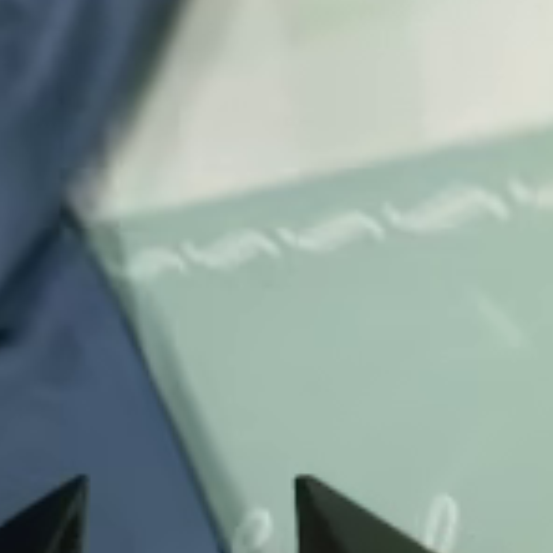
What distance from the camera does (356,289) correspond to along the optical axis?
0.893 ft

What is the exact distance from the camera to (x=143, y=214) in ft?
0.99

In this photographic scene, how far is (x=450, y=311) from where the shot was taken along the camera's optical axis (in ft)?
0.85

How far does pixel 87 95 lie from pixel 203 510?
157 millimetres

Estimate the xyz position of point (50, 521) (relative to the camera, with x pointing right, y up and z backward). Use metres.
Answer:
(-0.043, -0.047, -0.157)

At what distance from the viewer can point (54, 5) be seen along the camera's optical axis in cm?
29.8

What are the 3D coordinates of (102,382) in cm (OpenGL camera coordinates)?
(-6.7, -4.1, -32.4)

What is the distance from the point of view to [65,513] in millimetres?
162

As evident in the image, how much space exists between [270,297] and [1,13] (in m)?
0.14

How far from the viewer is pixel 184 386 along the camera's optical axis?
12.11 inches

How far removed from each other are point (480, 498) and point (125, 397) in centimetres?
13.4

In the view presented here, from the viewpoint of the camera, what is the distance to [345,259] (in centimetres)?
27.2

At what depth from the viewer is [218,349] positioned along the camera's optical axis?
0.30 m

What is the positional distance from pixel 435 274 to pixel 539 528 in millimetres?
81

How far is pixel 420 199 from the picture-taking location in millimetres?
259

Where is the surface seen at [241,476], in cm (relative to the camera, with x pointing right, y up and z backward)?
(-1.2, -7.2, -30.3)

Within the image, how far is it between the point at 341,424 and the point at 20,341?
13.9 cm

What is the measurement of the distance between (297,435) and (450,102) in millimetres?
117
